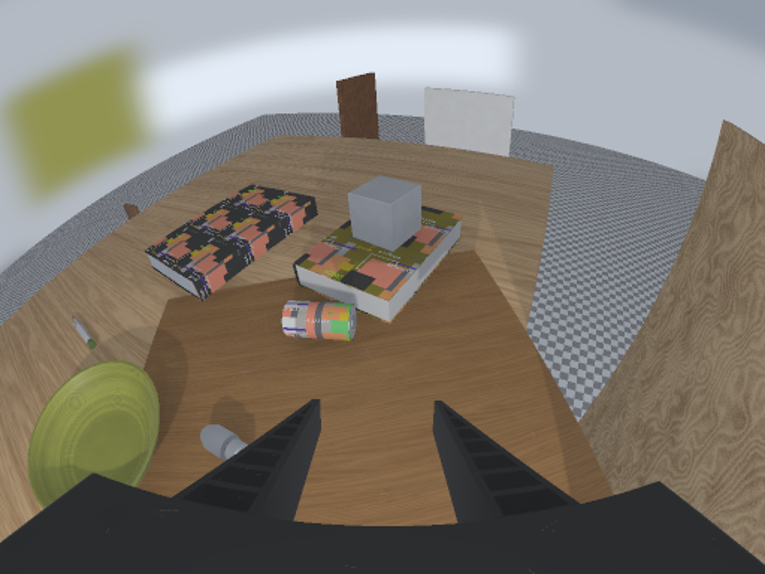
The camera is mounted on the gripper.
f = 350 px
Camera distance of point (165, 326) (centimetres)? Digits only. 33.8
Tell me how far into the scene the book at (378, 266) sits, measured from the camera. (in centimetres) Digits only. 34.5
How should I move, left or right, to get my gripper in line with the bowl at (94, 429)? left
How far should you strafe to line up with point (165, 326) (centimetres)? 23.6 left
